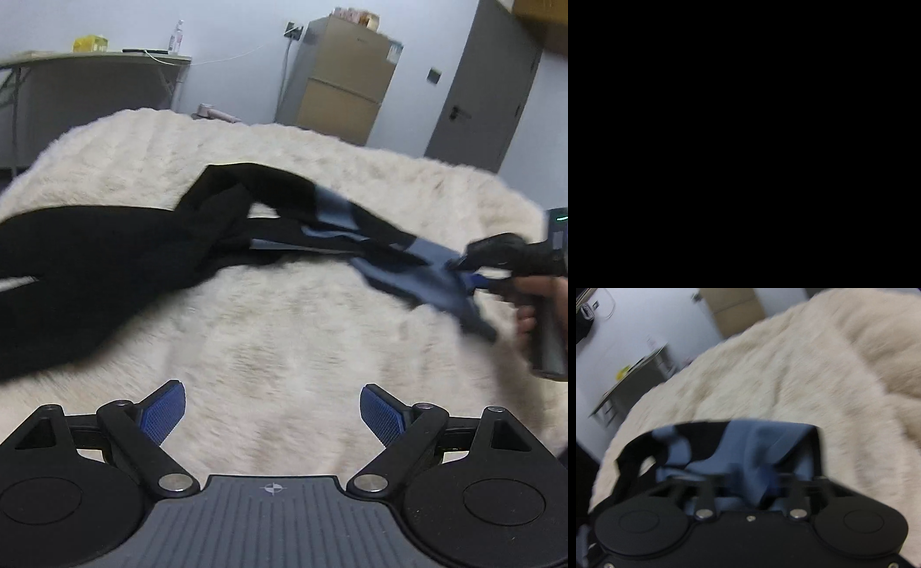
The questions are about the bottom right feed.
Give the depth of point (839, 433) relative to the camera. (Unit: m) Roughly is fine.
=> Around 0.18 meters.
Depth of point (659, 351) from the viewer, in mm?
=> Around 1202 millimeters.
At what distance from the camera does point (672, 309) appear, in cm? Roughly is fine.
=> Around 105 centimeters.
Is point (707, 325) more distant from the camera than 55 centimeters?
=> Yes.
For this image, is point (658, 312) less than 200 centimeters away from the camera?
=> Yes.
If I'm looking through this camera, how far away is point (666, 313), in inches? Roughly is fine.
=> Around 41 inches.
